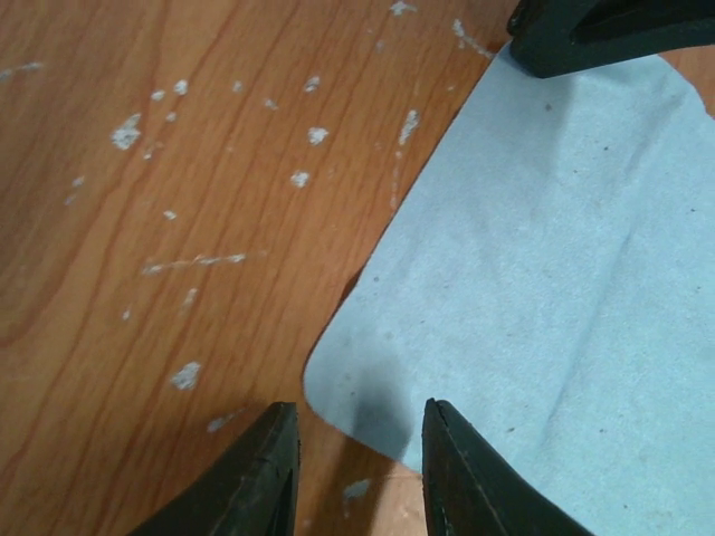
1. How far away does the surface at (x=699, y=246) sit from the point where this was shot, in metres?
Roughly 0.132 m from the viewpoint.
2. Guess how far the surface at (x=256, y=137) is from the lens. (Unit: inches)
Approximately 4.1 in.
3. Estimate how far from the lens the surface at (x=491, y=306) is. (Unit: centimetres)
11.3 cm from the camera.
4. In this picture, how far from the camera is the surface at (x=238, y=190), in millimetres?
Roughly 102 mm.
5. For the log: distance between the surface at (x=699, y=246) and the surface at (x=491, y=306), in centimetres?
Straight line: 7.4 cm.
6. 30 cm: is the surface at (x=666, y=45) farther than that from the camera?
no
